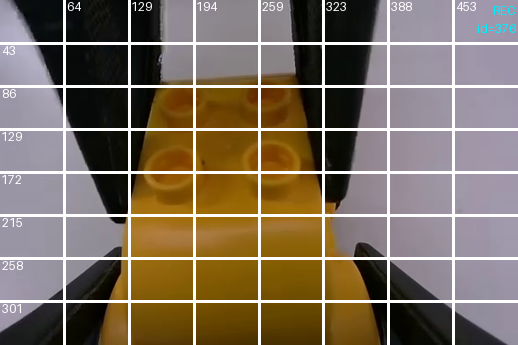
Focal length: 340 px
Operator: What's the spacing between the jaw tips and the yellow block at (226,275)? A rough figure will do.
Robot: 0.04m
